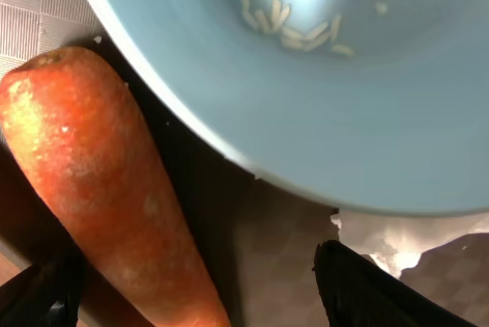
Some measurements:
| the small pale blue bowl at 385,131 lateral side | Right. |
